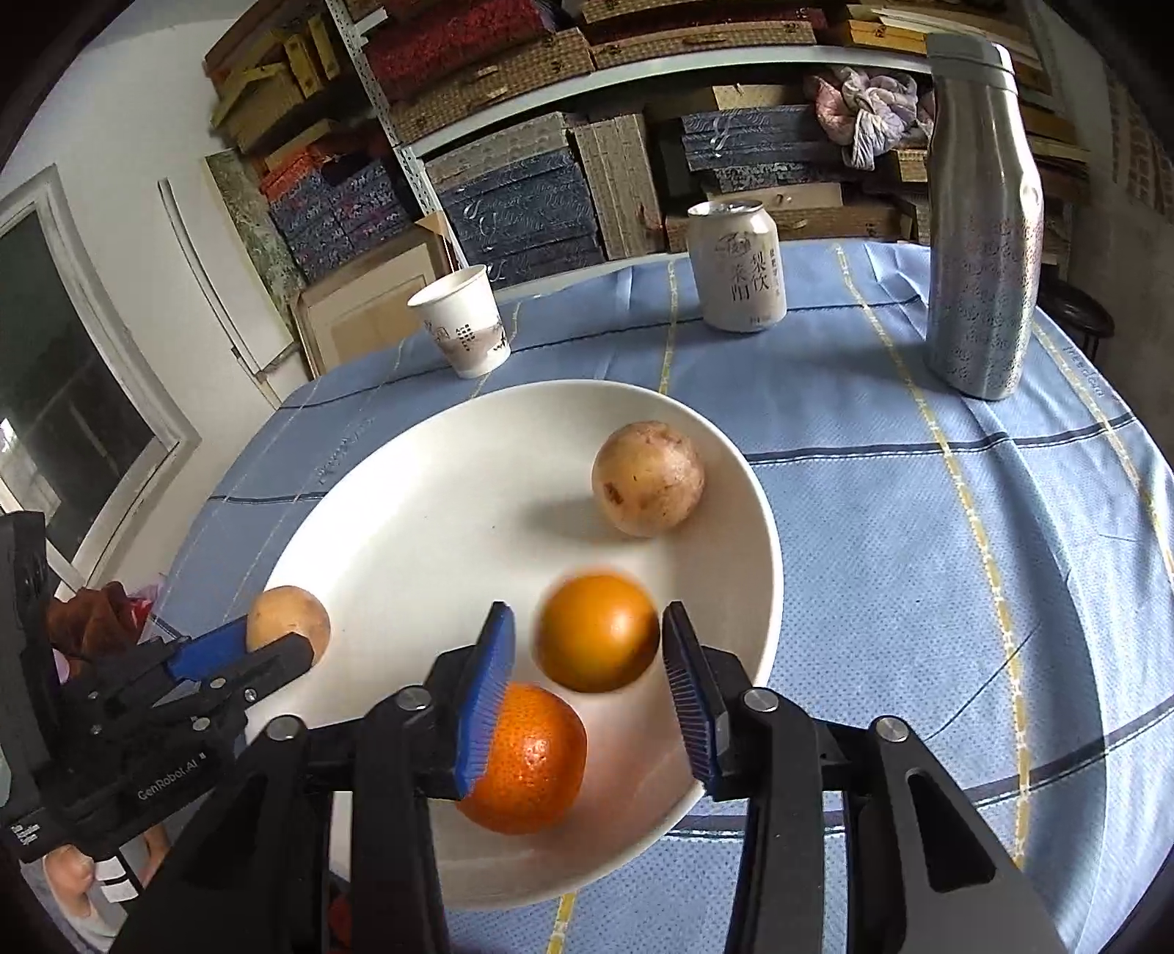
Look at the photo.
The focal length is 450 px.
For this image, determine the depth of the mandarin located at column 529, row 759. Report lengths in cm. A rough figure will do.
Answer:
10 centimetres
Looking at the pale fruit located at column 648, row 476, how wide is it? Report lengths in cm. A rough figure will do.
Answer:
4 centimetres
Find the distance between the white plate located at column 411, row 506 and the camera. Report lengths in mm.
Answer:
253 millimetres
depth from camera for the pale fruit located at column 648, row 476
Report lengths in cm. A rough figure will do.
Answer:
16 centimetres
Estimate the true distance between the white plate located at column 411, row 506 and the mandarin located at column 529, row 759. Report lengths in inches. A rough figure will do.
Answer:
7 inches
